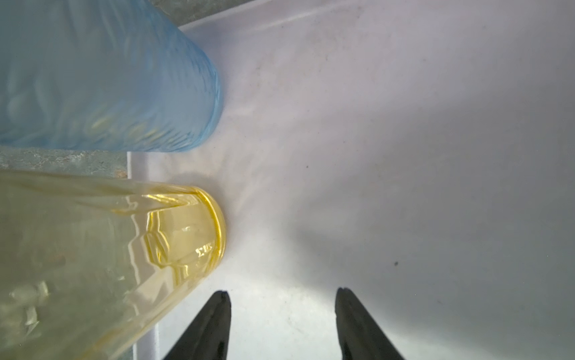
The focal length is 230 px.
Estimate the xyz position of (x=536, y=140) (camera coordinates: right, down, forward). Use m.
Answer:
(0.104, -0.016, 0.096)

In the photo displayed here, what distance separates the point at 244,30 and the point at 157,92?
7.2 cm

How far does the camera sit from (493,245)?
0.335 feet

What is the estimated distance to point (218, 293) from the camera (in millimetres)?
90

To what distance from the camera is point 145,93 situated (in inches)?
3.57

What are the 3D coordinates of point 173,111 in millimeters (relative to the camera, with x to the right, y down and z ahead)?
(-56, -32, 109)

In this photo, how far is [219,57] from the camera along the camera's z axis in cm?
14.4

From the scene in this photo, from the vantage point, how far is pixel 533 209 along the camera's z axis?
0.320 feet

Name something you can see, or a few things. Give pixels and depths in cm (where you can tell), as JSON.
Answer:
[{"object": "amber glass", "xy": [107, 244]}, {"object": "blue glass", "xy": [89, 70]}, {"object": "tray", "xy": [419, 112], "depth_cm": 10.9}]

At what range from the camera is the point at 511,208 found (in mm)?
100

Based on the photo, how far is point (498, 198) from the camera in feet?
0.332

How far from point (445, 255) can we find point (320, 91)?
0.097 m

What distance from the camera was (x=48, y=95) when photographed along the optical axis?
0.065 meters

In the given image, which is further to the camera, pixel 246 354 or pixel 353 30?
pixel 246 354

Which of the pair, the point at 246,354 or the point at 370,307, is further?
the point at 246,354

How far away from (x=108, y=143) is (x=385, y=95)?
0.131m

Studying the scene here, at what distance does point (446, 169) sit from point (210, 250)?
0.421 ft

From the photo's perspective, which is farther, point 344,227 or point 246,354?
point 246,354
